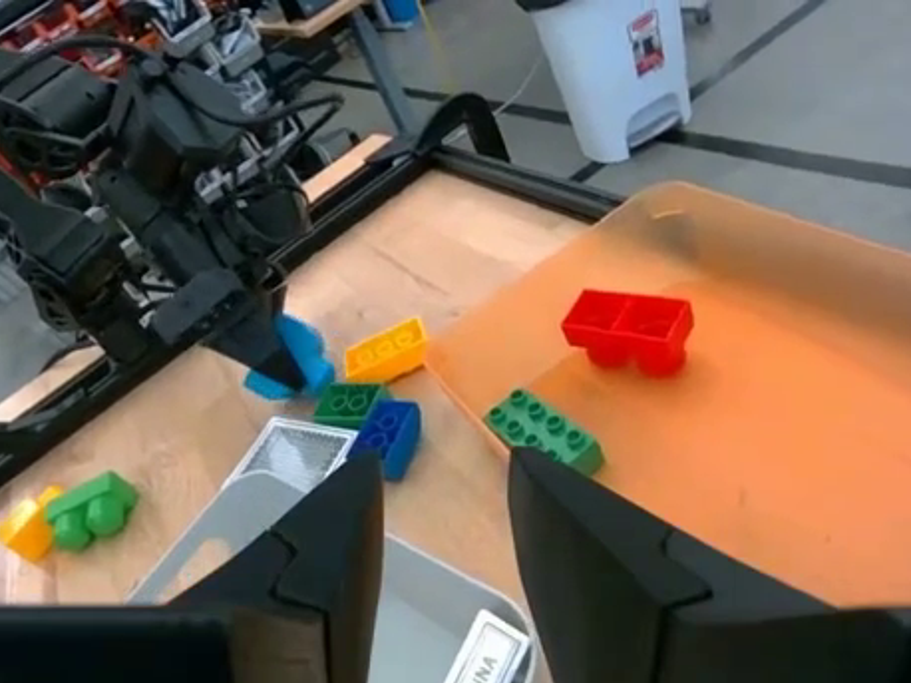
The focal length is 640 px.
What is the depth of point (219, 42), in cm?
199.4
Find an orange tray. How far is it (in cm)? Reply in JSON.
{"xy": [818, 478], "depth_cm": 28.5}
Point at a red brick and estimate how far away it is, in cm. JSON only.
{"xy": [629, 327], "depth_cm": 35.8}
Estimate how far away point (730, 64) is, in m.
2.223
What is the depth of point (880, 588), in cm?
24.6
